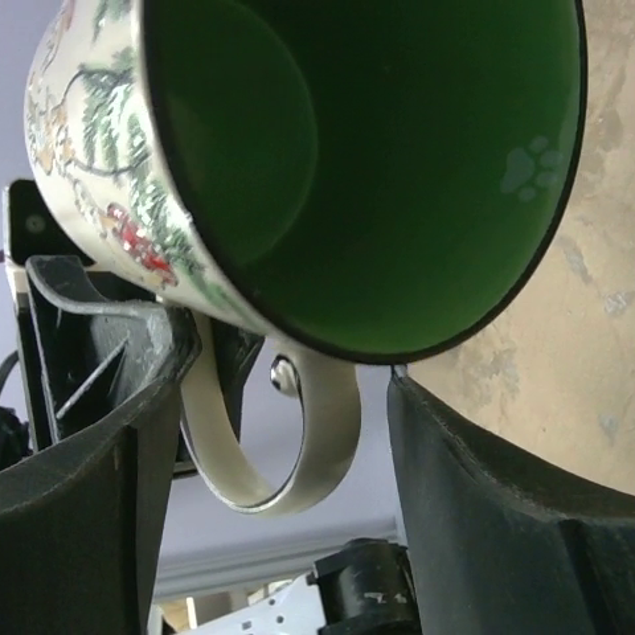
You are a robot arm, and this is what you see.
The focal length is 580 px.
1. From the jaws, how far left or right is the cream flowered mug at (304, 155)?
right: 0.6 centimetres
2. gripper pushed 10 centimetres where it points... still short of the cream flowered mug at (304, 155)?
no
